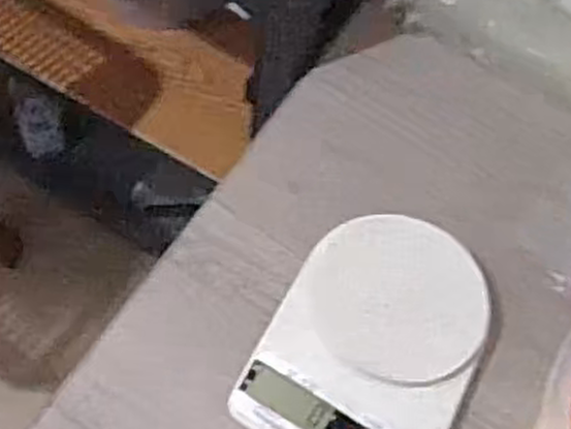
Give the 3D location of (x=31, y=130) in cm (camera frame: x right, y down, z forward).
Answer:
(-44.7, -14.7, 134.3)

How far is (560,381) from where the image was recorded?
384 millimetres

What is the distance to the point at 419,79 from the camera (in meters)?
0.679

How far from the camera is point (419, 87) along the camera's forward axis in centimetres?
67.9

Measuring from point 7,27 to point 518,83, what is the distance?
64.9 centimetres

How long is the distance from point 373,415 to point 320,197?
17.3 cm

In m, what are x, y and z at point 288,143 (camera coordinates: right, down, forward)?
(0.001, -0.059, 0.644)

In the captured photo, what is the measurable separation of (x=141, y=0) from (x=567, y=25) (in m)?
0.539

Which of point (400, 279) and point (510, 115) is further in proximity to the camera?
point (510, 115)

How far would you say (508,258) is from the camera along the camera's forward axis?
24.37 inches

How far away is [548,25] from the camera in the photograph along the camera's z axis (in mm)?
671

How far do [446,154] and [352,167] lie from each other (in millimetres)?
81

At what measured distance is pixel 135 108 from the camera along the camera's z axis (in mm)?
1009

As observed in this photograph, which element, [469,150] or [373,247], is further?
[469,150]

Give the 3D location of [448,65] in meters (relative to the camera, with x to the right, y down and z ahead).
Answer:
(0.136, -0.128, 0.678)

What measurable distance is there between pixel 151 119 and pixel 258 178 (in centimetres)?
42.5

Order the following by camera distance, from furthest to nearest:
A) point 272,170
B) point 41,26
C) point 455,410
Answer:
point 41,26 > point 272,170 > point 455,410

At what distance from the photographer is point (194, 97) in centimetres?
99.9

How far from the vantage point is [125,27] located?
994 mm

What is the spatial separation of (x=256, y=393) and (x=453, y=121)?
0.961 ft

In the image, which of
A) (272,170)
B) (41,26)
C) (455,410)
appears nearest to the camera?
(455,410)

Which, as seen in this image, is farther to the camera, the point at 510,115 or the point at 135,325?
the point at 510,115

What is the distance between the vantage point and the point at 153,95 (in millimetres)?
1007
